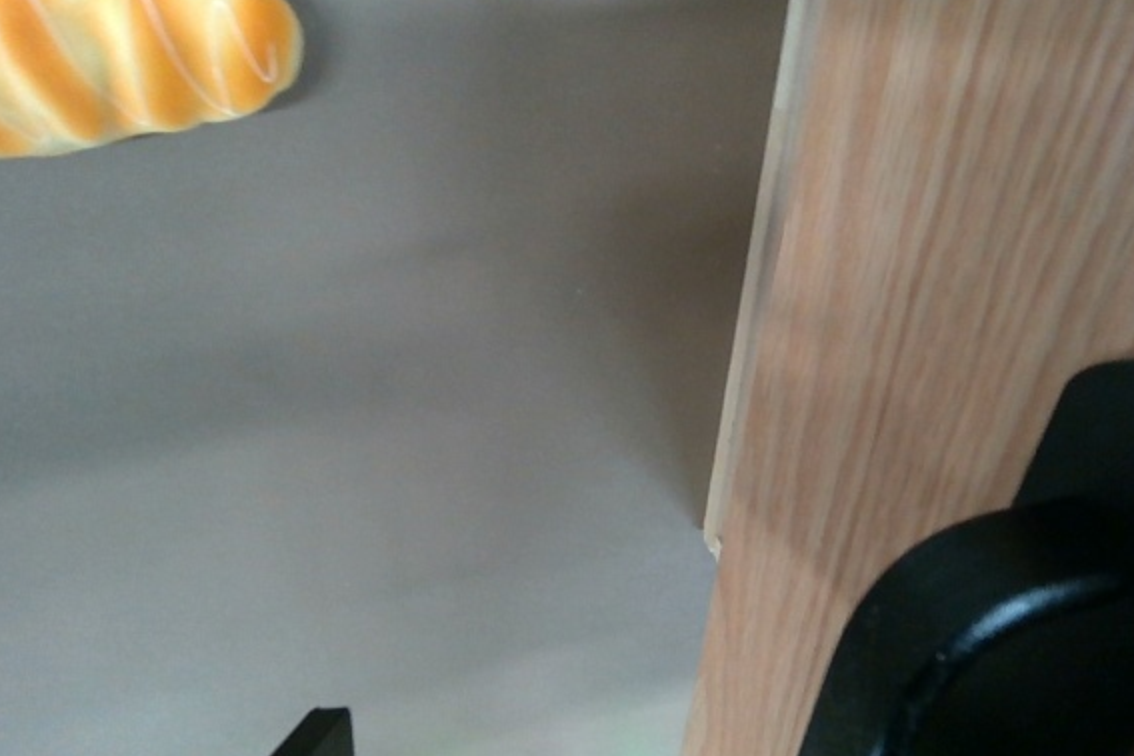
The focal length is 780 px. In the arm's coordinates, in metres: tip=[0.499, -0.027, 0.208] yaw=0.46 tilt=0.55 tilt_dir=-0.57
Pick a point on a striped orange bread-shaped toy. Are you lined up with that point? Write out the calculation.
Striped orange bread-shaped toy: pixel (119, 39)
Where the gripper would land: (451, 281)
Error right in the picture ≈ -0.083 m
Error up in the picture ≈ 0.101 m
Picture right, in the arm's axes = (cos(yaw), sin(yaw)) = (cos(0.46), sin(0.46)) = (0.896, 0.444)
Picture up, in the arm's axes = (-sin(yaw), cos(yaw)) = (-0.444, 0.896)
Move = error right · picture right + error up · picture up = -0.083 · (0.896, 0.444) + 0.101 · (-0.444, 0.896) = (-0.119, 0.054) m
Target = tip + move = (0.499, -0.027) + (-0.119, 0.054) = (0.380, 0.027) m
Length of the move = √((-0.119)² + 0.054²) = 0.131 m
Lined up (within 0.02 m)? 0.131 ≥ 0.02, so no
